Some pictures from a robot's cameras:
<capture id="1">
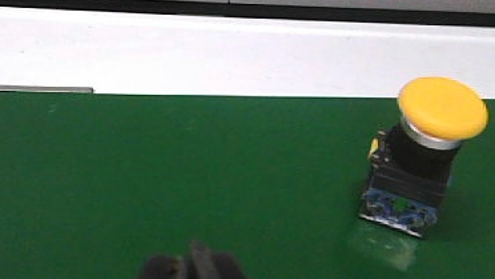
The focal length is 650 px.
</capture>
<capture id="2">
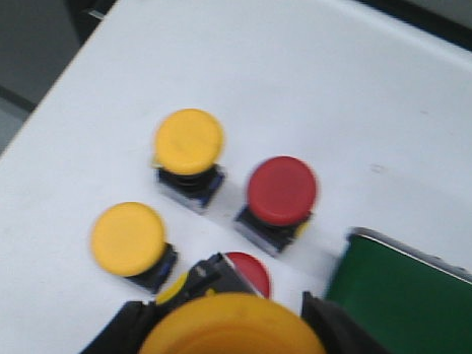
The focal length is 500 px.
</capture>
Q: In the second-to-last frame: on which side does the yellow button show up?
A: right
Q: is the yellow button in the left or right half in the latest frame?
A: left
